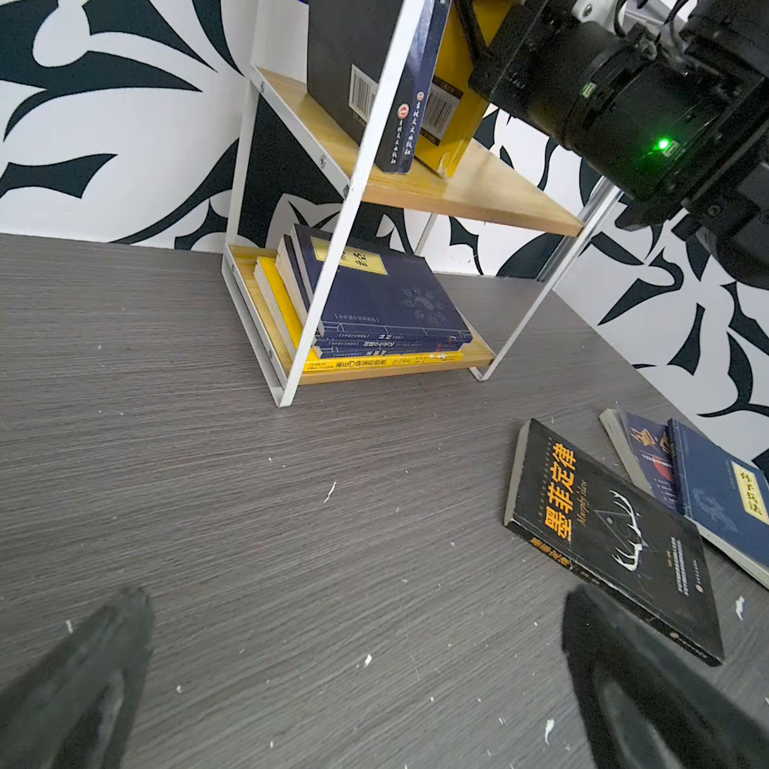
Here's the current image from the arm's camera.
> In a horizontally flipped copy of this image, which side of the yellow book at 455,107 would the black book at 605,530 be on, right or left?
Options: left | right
left
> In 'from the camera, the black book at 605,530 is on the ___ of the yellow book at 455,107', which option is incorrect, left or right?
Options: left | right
left
